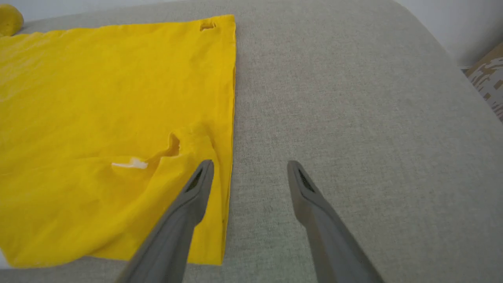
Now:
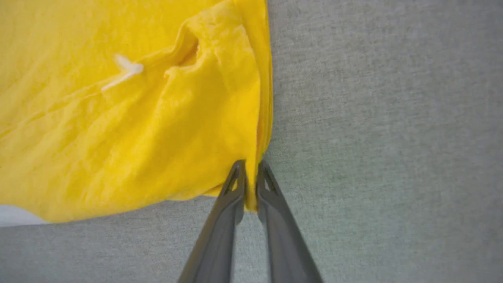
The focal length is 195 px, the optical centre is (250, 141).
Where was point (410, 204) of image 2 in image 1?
out of view
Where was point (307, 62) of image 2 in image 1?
[275, 249]
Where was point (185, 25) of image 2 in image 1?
moved
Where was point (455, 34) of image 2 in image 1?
[375, 233]
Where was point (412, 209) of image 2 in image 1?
out of view
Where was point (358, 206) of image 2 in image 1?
out of view
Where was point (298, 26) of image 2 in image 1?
[269, 221]
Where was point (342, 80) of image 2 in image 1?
[300, 266]
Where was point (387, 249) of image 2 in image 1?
out of view
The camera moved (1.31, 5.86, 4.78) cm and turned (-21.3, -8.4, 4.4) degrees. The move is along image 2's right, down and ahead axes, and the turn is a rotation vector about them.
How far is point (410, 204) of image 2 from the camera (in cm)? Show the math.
Same point in image 1: out of view, so can't triangulate
Estimated depth ≈ 9.9 cm
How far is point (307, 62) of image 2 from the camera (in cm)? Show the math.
Same point in image 1: (275, 249)
Lens distortion: small
Without the rotation = (275, 249) rotated by (21.3, 8.4, -4.4) degrees = (305, 166)
Shift in y = 166 - 62 = 104 px
Pixels from centre = 166 - 141 = 25 px
Depth = (focal length × move down - pixels from centre × move ahead) / shift = (195 × 5.86 - 25 × 4.78) / 104 = (1142.7 - 119.5) / 104 = 1023.2 / 104 = 9.8 cm
